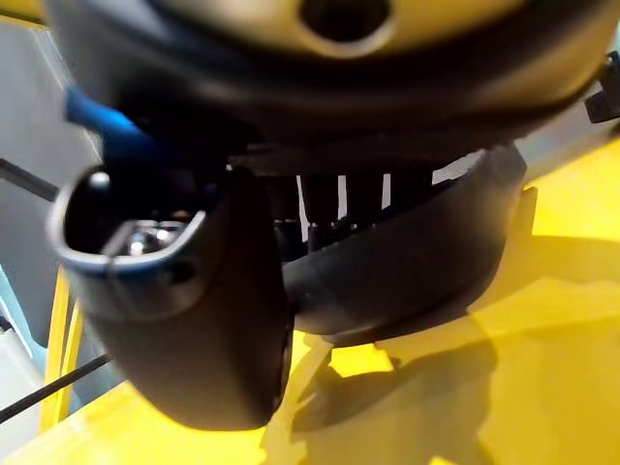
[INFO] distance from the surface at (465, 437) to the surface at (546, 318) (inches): 2
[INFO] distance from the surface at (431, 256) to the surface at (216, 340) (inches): 3
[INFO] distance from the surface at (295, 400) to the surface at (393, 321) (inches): 2
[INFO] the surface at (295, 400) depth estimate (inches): 4
